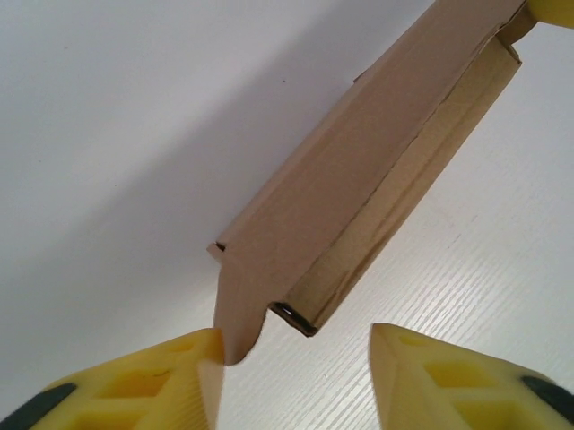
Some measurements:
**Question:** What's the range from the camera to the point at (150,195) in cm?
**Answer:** 22.2 centimeters.

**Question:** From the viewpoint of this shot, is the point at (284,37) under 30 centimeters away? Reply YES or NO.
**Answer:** YES.

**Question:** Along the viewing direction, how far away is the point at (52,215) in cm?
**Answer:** 21.2 centimeters.

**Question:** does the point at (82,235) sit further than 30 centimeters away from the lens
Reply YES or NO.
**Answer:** NO.

